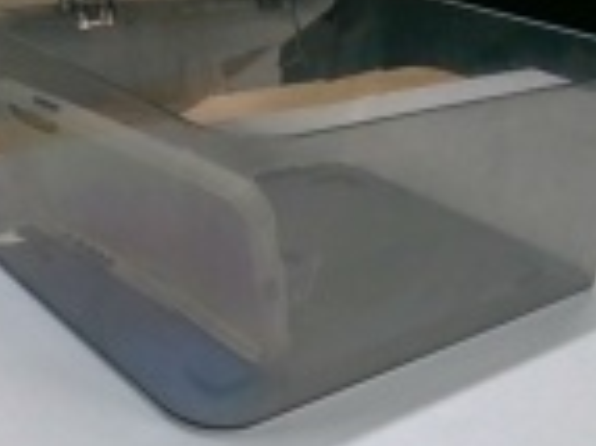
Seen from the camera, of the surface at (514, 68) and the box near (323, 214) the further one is the surface at (514, 68).
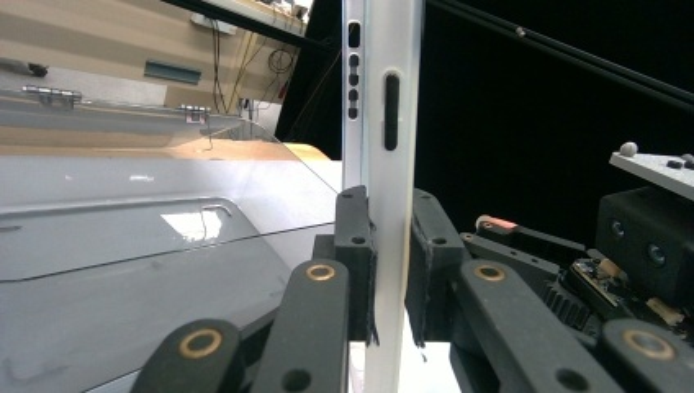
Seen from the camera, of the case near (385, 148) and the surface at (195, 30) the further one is the surface at (195, 30).
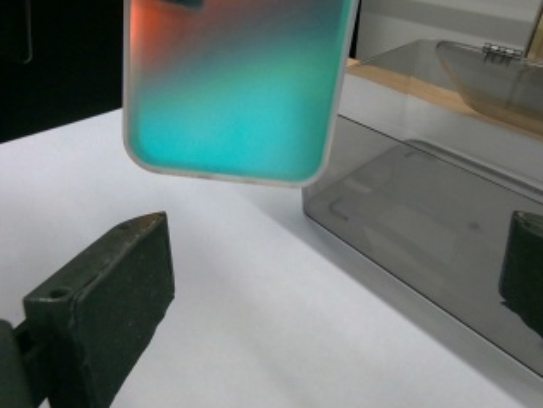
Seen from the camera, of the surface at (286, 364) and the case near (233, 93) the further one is the surface at (286, 364).
